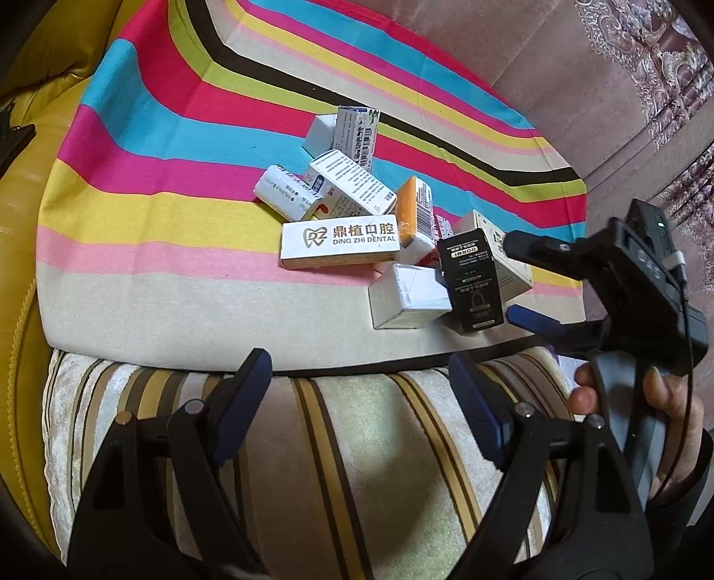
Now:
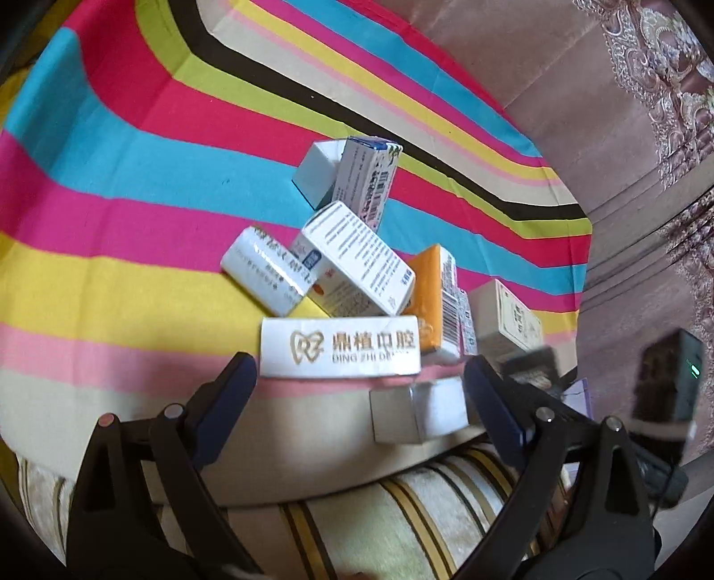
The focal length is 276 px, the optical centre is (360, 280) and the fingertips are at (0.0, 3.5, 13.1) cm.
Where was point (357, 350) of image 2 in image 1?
[351, 236]
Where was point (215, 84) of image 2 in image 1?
[235, 83]
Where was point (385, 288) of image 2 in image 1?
[372, 200]
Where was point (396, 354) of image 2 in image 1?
[379, 237]
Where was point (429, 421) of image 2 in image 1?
[414, 296]
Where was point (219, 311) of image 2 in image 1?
[252, 224]
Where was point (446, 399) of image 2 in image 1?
[428, 281]
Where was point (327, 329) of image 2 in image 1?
[329, 225]
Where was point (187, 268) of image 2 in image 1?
[228, 199]
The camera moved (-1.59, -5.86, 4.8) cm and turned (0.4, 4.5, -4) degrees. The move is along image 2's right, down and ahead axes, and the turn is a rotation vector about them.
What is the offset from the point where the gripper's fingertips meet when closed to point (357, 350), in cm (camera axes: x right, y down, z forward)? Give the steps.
In image 1: (351, 236)
Lens distortion: small
Corrected for the turn = (351, 236) rotated by (-0.4, -4.5, 4) degrees = (332, 236)
Disparity in y = 236 - 350 = -114 px
Pixels from centre = 236 - 280 = -44 px
Depth = (focal length * move down - pixels from centre * move ahead) / disparity = (276 * (-5.86) - (-44) * 4.8) / (-114) = (-1617.36 - (-211.2)) / (-114) = -1406.16 / (-114) = 12.3 cm
Right of the camera = (x - centre x) * depth / focal length = (357 - 360) * 12.3 / 276 = -0.1 cm
Down from the camera = (y - centre y) * depth / focal length = (350 - 280) * 12.3 / 276 = 3.1 cm
From the fingertips = (right, down, depth) - fingertips = (-0.1, 3.1, 12.3) - (0.0, 3.5, 13.1) = (-0.1, -0.4, -0.8) cm
Between the fingers? yes
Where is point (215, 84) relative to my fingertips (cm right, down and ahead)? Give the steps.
In image 1: (235, 83)
Lens distortion: too large to triangulate
Depth ~ 17.0 cm
Right of the camera ~ -12.8 cm
Down from the camera ~ -17.3 cm
From the fingertips = (right, down, depth) - fingertips = (-12.8, -17.3, 17.0) - (0.0, 3.5, 13.1) = (-12.8, -20.8, 3.9) cm
Between the fingers? no
